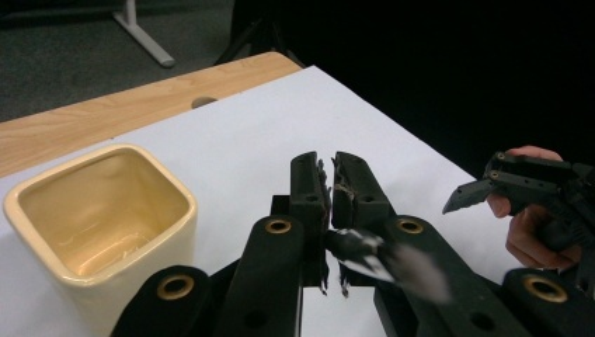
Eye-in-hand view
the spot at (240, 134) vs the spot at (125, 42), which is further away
The spot at (125, 42)
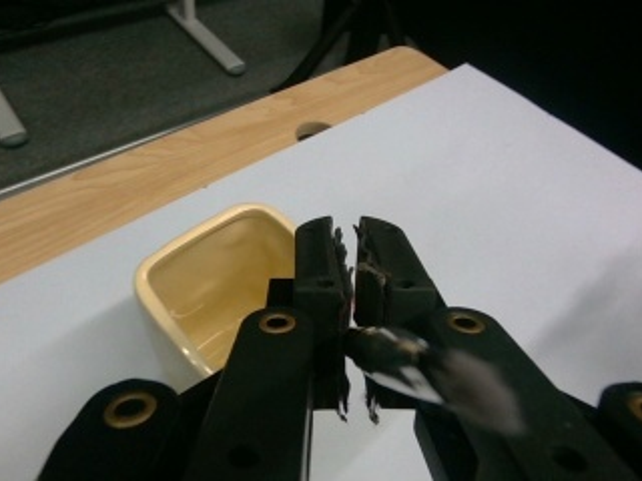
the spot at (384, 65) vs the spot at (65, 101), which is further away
The spot at (65, 101)
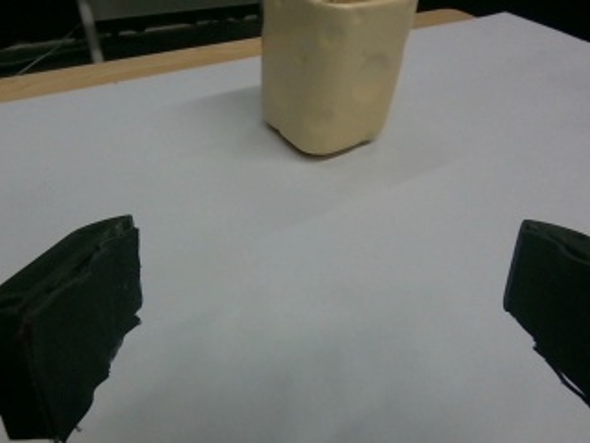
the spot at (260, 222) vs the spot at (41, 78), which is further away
The spot at (41, 78)
